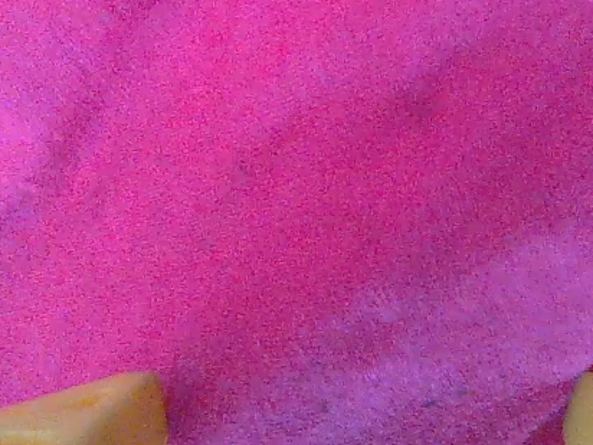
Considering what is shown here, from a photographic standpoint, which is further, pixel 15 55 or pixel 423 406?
pixel 15 55

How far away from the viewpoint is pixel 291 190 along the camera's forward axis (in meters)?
0.100

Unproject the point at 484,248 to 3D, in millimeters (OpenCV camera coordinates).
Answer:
(30, 4, 88)

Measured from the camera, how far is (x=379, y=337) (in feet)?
0.305

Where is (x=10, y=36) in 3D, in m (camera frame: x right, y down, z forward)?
(-0.055, -0.036, 0.115)

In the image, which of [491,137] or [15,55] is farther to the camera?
[15,55]

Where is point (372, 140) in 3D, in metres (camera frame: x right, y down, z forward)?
(0.013, -0.014, 0.096)

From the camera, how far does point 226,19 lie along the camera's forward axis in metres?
0.102

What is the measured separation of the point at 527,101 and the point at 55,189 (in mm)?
90

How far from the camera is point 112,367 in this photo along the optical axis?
10.6 centimetres

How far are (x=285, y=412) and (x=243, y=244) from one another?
0.029 metres

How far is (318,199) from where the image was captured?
9.8cm

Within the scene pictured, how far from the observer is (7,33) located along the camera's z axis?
115mm

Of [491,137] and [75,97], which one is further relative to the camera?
[75,97]

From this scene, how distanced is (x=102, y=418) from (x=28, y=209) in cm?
5.4

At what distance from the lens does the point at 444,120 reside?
92 mm

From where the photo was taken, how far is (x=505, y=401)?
0.297 ft

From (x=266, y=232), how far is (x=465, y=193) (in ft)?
0.114

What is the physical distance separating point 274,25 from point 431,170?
0.038m

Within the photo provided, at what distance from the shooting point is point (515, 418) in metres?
0.091
